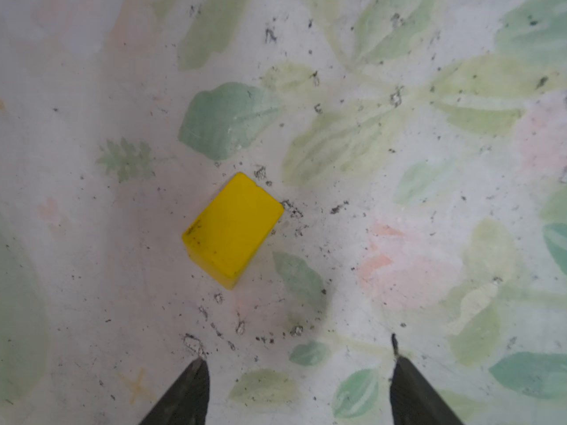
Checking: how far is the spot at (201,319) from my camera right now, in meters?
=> 0.173 meters
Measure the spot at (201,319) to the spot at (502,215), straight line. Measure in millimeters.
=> 158 millimeters
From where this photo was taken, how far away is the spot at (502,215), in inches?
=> 4.6 inches
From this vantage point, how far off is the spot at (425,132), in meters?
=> 0.117 meters
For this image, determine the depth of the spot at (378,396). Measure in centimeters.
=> 15.3 centimeters
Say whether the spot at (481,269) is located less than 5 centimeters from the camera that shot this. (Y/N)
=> N
